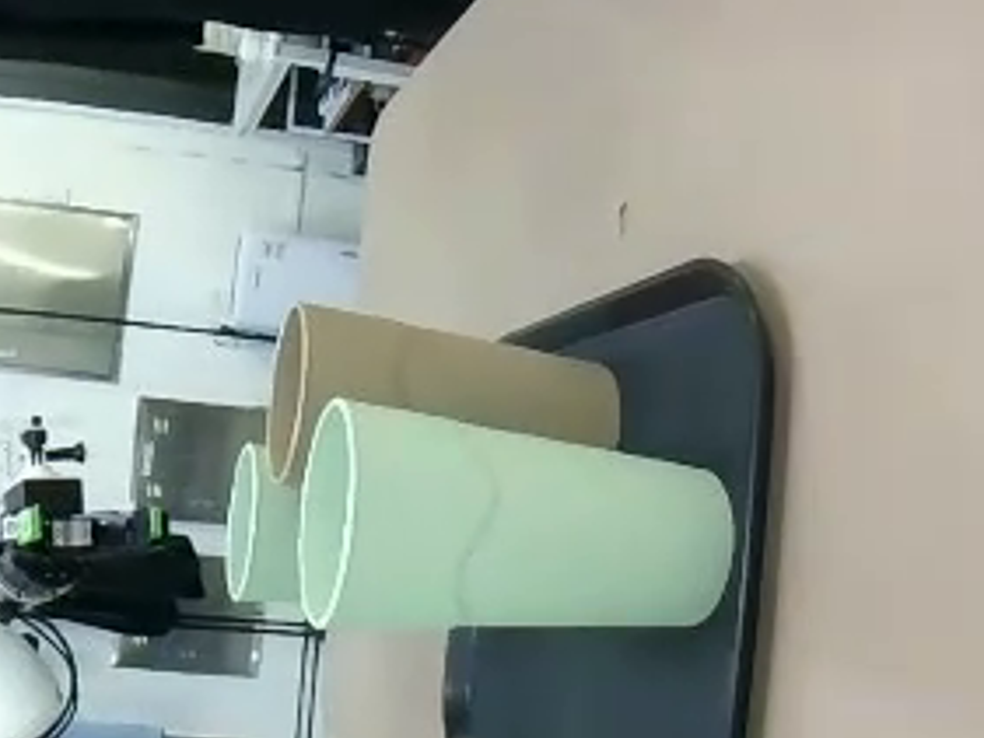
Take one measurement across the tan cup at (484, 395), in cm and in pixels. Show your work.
True size ≈ 16.6 cm
Endpoints: (274, 395), (618, 395)
Size in pixels = 618 − 274 = 344 px
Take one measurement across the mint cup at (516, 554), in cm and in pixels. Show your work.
True size ≈ 7.1 cm
Endpoints: (516, 435), (516, 624)
Size in pixels = 624 − 435 = 189 px
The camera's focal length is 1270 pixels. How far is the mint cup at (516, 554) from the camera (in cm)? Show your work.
Distance = focal length × true size / size in pixels = 1270 × 7.1 / 189 = 47.7 cm
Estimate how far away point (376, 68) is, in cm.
310.9
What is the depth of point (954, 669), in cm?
35.3
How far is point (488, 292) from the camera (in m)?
0.81
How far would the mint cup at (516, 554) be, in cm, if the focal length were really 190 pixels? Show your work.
Distance = focal length × true size / size in pixels = 190 × 7.1 / 189 = 7.1 cm
